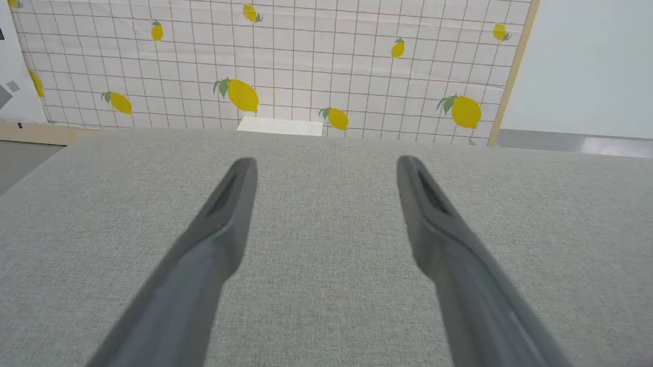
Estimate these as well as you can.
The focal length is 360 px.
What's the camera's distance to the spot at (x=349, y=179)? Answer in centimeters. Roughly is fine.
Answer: Around 35 cm.
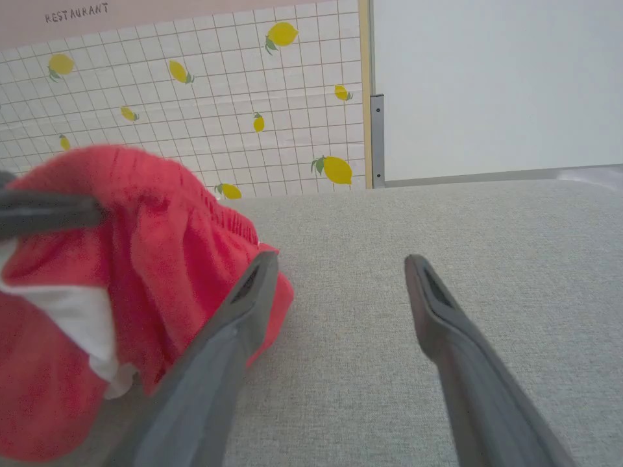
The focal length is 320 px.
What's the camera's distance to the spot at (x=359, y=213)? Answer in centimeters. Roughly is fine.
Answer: Around 37 cm.
